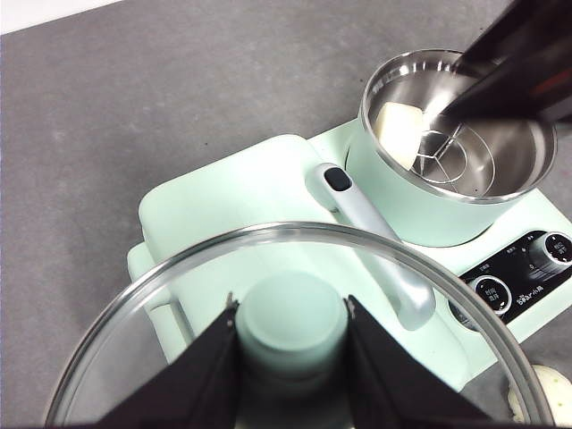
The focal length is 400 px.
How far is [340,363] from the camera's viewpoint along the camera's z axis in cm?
10.7

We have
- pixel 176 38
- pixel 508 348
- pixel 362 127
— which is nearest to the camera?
pixel 508 348

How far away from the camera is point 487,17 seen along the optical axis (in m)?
0.625

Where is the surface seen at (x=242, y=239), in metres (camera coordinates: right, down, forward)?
(-0.022, 0.011, 0.180)

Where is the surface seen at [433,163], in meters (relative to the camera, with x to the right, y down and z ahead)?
(0.137, -0.051, 0.398)

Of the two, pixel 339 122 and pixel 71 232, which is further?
pixel 339 122

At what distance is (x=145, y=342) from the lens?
31.2 cm

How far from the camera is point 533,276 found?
35.8cm

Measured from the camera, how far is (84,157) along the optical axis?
45.1cm

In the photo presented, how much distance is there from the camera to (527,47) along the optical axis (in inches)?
10.98

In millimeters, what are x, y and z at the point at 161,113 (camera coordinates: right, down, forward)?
(-158, -123, 489)

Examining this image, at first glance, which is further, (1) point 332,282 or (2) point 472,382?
(2) point 472,382

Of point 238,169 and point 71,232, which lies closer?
point 238,169

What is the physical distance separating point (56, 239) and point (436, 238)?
0.361 m

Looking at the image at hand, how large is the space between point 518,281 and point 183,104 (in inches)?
16.10

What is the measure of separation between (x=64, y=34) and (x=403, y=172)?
50.0cm

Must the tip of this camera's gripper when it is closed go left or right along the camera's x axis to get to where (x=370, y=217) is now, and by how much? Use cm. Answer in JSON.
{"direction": "right", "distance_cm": 5.6}

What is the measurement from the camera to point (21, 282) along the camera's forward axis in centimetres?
38.1

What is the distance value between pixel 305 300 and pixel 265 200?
0.235m

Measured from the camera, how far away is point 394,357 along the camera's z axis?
8.5cm

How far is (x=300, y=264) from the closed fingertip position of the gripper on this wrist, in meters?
0.191

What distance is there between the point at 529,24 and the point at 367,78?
27.6cm

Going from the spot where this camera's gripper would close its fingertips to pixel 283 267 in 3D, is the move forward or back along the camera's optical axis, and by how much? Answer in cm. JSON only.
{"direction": "forward", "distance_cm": 18.9}

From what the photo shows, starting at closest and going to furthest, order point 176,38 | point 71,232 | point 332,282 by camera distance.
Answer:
1. point 332,282
2. point 71,232
3. point 176,38

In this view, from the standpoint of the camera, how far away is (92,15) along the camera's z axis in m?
0.563

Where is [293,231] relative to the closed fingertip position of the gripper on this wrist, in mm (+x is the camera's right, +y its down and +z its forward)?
(-1, -22, 62)

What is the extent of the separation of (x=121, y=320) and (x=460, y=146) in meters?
0.352
